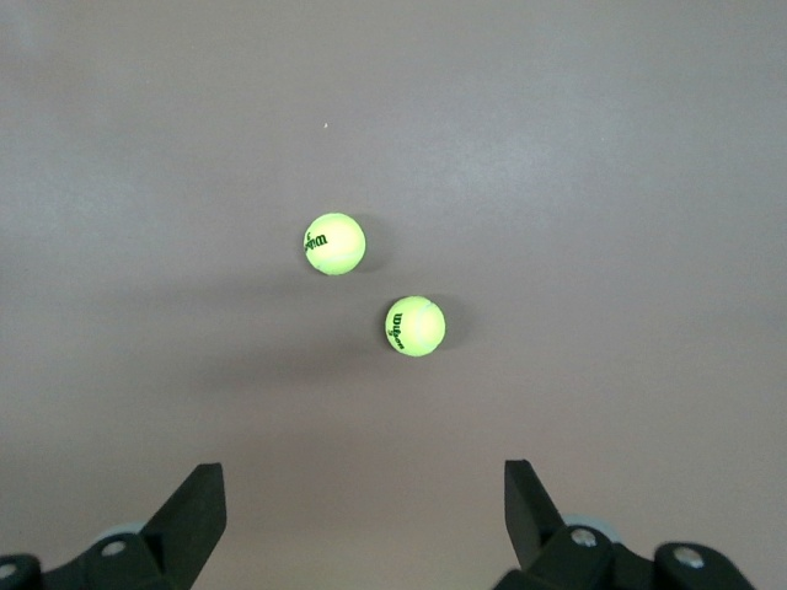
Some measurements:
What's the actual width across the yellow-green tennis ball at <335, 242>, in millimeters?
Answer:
Close to 65 millimeters.
